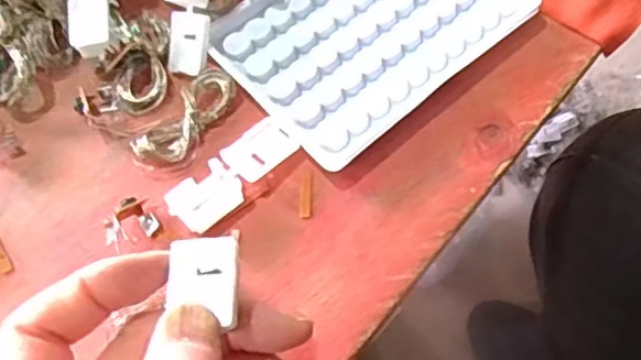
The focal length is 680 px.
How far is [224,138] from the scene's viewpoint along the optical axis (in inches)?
11.64

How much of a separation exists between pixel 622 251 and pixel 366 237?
0.135 m

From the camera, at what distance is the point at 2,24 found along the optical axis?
1.003ft

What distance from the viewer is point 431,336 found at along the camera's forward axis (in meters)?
0.764

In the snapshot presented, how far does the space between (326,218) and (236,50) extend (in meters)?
0.089

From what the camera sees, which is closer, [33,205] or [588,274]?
[33,205]

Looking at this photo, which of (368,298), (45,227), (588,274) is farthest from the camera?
(588,274)

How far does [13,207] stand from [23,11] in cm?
8.6

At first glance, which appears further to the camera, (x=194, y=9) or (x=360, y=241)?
(x=194, y=9)

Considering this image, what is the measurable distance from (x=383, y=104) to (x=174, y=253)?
0.377 feet

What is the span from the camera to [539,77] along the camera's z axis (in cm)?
29.2

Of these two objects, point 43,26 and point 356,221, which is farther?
point 43,26

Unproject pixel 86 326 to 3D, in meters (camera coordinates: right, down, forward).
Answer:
(-0.066, 0.042, 0.207)

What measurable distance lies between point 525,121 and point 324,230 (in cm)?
9.9

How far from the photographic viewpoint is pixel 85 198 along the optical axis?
0.290 metres

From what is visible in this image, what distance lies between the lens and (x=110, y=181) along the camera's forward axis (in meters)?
0.292

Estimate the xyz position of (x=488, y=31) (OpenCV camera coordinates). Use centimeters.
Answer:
(7.7, -6.8, 29.8)

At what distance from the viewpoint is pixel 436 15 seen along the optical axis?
0.988 ft

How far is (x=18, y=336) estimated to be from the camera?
19.8 cm

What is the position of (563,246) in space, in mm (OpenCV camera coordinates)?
(126, 35, 342)

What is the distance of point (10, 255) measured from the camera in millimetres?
282

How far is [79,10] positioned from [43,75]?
37 mm

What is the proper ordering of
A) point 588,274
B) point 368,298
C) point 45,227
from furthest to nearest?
1. point 588,274
2. point 45,227
3. point 368,298
